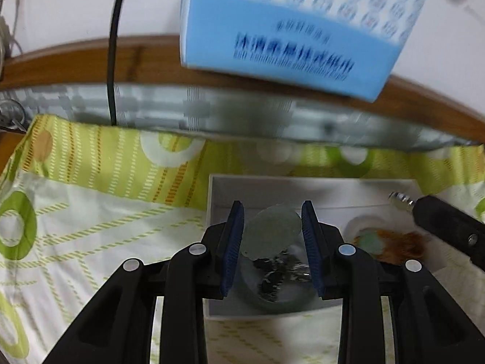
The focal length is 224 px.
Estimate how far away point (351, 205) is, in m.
0.197
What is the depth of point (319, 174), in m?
0.219
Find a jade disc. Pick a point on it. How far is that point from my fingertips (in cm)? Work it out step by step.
Where the fingertips would meet: at (272, 209), depth ~ 13.1 cm
Jade disc: at (270, 231), depth ~ 12.3 cm
Forward = object depth - fingertip depth = 12.3 - 13.1 = -0.8 cm
Right of the fingertips ~ -0.1 cm
Down from the fingertips ~ 1.1 cm
Straight-line distance = sqrt(forward**2 + right**2 + down**2) = sqrt((-0.8)**2 + (-0.1)**2 + 1.1**2) = 1.4 cm
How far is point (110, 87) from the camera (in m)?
0.141
